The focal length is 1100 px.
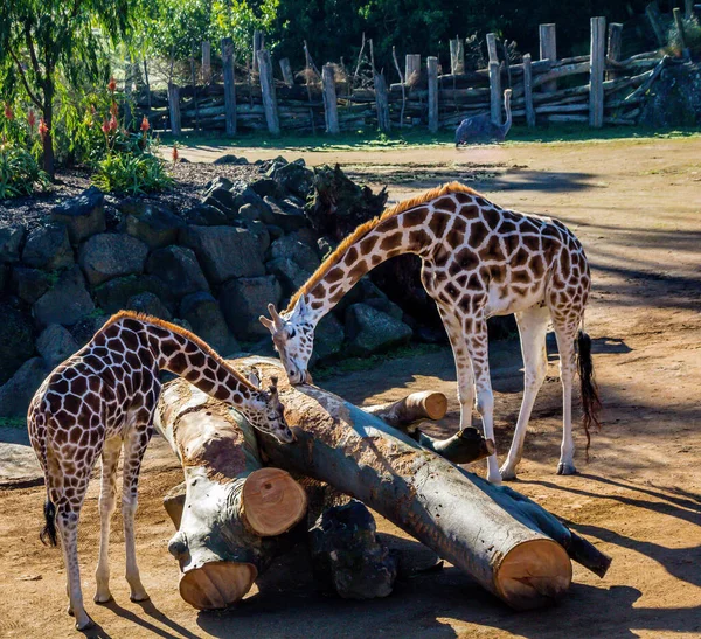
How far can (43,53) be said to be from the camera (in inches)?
550

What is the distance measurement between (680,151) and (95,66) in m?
12.3

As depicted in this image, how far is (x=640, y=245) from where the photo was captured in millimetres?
15250

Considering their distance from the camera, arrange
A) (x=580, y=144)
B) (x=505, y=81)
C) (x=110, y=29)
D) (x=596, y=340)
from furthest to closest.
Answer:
1. (x=505, y=81)
2. (x=580, y=144)
3. (x=110, y=29)
4. (x=596, y=340)

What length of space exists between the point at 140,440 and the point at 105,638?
4.17ft

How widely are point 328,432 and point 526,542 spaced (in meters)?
1.88

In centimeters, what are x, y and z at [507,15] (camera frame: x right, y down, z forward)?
(444, -859, 3112)

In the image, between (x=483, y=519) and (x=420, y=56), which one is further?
(x=420, y=56)

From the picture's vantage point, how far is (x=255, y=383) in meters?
7.50

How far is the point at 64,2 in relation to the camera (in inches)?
547

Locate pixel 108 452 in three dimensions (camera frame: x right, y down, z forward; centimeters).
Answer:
(-157, 86, 711)

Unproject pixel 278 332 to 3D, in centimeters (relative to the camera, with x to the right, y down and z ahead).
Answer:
(-54, 10, 822)

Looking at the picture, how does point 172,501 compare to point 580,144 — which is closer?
point 172,501

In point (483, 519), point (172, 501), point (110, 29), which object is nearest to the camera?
point (483, 519)

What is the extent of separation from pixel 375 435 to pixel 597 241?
913 cm

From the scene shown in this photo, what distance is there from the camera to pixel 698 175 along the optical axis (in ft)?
62.8

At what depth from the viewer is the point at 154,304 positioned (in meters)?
12.2

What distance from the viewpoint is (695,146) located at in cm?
2198

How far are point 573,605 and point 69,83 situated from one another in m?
10.9

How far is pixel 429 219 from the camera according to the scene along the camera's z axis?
27.2ft

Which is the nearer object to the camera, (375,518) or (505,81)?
(375,518)

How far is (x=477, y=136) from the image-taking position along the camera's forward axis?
24.6 meters

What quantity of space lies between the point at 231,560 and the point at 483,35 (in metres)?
26.7
